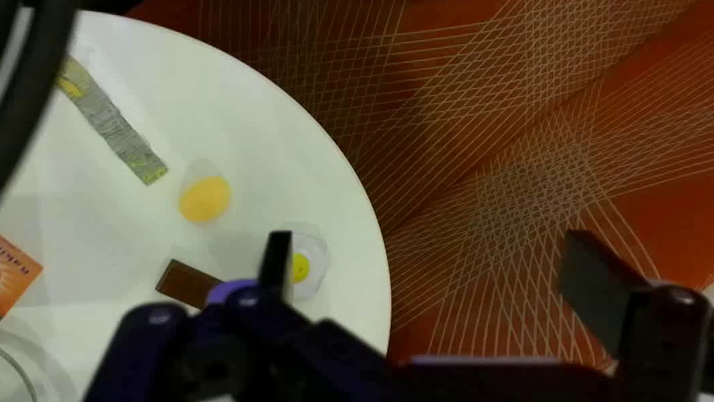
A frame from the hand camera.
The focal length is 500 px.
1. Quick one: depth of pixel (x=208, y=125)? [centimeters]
Approx. 44.2 cm.
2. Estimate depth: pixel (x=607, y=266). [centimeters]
Approx. 13.8 cm.
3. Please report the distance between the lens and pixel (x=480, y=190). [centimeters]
Approx. 80.4 cm.
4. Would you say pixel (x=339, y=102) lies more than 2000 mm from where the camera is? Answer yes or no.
No.
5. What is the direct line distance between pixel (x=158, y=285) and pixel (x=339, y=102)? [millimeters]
Approx. 416 mm.
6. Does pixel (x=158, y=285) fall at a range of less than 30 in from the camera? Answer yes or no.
Yes.
